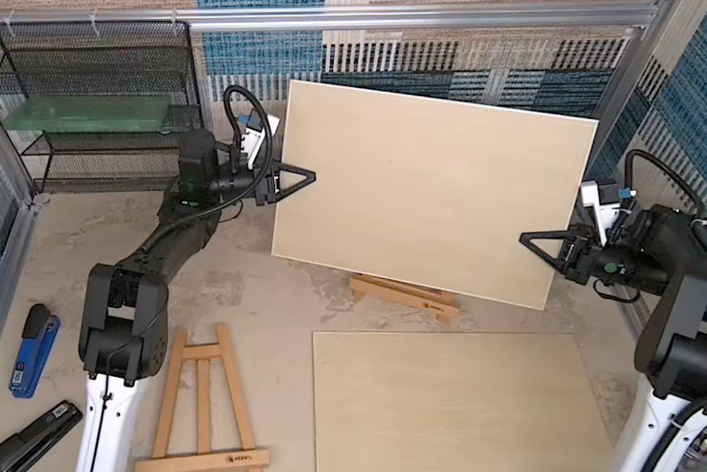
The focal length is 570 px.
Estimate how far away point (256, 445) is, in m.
0.869
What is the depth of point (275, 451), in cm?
86.8
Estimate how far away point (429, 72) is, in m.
1.083
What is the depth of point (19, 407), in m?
0.919
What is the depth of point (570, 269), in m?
0.831
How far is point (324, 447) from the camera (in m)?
0.869
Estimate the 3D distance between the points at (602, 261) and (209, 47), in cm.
72.8
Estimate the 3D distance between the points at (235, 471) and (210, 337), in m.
0.229
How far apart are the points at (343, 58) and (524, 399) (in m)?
0.666
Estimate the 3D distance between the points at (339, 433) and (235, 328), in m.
0.256
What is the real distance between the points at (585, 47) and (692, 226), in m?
0.462
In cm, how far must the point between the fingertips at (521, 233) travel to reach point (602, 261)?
11.6
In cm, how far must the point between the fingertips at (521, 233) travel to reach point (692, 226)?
21.8
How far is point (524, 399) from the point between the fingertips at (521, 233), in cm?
27.2
